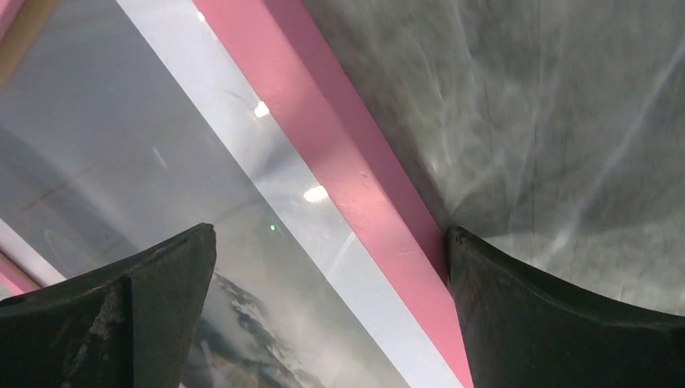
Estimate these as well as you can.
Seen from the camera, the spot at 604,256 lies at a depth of 13 cm.
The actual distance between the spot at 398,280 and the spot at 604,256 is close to 7 cm.
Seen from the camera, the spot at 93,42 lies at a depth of 15 cm.
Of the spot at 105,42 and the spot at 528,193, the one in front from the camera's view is the spot at 528,193.
